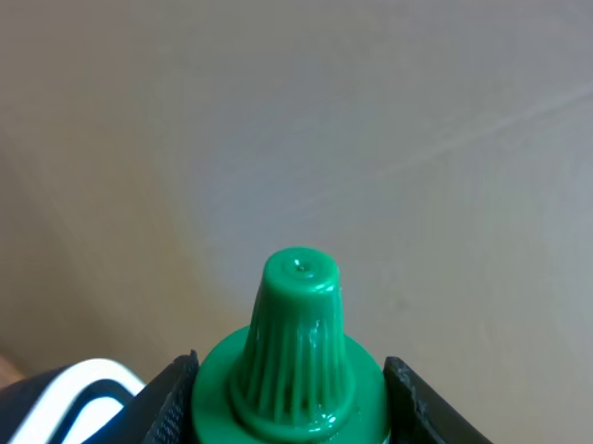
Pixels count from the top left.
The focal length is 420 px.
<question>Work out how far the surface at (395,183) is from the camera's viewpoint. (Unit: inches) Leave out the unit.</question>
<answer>7.4</answer>
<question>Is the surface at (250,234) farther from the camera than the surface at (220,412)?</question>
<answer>yes</answer>
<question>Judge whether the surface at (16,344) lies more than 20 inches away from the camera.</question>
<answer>no</answer>
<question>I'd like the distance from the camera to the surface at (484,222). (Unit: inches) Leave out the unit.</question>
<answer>8.0</answer>
